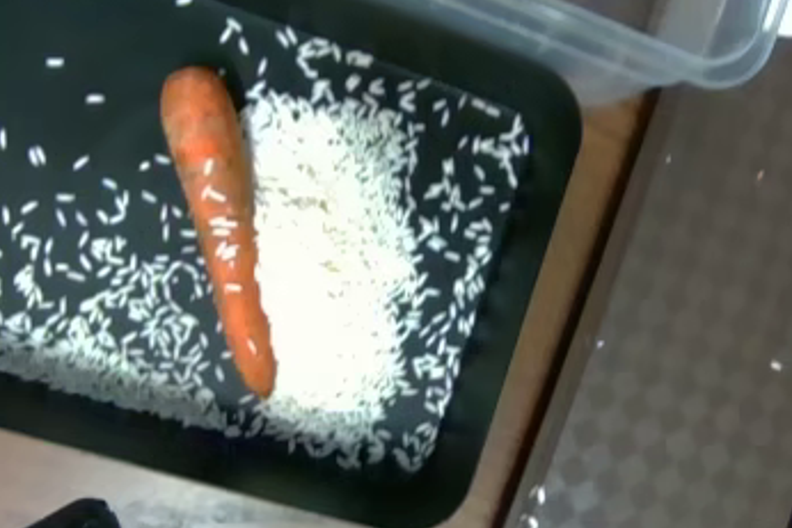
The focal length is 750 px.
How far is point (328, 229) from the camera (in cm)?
30.3
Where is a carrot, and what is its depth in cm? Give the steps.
Pixel: (200, 120)
Endpoints: (184, 68), (276, 378)
Apparent size = √((276 - 184)² + (378 - 68)²) = 323 px
Actual size ≈ 12.3 cm
Depth = focal length × actual size / apparent size = 750 × 12.3 / 323 = 28.6 cm
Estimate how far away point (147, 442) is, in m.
0.287
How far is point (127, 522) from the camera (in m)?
0.300
